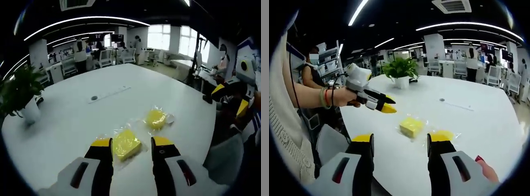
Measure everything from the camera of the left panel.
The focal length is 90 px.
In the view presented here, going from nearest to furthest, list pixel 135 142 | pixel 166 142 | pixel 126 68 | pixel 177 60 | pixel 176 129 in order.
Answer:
pixel 166 142
pixel 135 142
pixel 176 129
pixel 126 68
pixel 177 60

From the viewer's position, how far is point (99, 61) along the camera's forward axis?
234.4cm

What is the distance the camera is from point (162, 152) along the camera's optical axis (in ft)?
0.216

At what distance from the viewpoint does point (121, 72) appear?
2.733 feet

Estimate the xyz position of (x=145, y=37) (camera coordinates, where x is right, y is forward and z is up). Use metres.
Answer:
(0.893, 4.726, 4.029)

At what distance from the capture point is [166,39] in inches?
151.68

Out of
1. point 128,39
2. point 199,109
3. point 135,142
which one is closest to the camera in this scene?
point 135,142

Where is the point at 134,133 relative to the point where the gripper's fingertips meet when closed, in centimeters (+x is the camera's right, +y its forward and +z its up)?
(1.2, 17.0, -7.9)

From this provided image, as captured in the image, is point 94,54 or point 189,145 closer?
point 189,145

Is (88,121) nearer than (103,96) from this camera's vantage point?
Yes

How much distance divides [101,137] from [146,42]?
6.043 metres

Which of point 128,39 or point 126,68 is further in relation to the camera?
point 128,39

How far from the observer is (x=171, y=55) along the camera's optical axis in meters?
4.035

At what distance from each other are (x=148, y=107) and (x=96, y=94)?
318 millimetres

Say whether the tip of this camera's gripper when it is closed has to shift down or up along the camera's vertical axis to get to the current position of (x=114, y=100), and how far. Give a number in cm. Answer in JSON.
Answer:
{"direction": "up", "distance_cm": 3.6}

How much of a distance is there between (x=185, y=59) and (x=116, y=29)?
5.205 m

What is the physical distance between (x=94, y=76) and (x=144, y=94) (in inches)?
20.52

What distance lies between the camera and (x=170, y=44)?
3.833 m

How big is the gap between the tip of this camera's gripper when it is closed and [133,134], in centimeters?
14.1

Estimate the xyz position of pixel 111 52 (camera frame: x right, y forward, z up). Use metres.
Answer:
(-0.694, 2.530, 1.492)

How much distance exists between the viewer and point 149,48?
14.244ft

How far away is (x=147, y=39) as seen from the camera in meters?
4.681

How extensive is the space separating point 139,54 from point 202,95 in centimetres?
356.5

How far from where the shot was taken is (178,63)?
181.4 cm

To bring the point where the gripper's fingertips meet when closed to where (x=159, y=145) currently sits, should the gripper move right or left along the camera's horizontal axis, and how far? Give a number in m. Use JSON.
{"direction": "right", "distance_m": 0.031}

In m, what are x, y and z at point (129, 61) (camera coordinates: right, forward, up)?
(-0.080, 2.974, 1.336)

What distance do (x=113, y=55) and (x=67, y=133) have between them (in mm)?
4128
